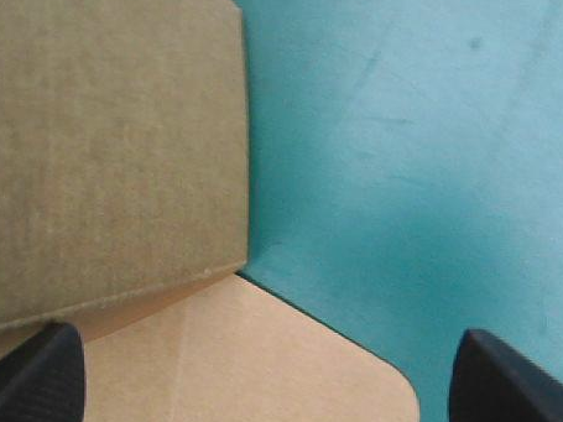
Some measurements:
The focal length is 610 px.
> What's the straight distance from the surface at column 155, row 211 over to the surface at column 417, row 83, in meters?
I'd say 0.119 meters.
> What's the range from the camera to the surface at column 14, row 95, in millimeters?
112 millimeters from the camera.
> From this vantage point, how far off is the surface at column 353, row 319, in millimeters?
Roughly 239 millimeters.
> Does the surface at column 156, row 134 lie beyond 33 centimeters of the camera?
No.
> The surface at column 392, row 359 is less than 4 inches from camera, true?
No.
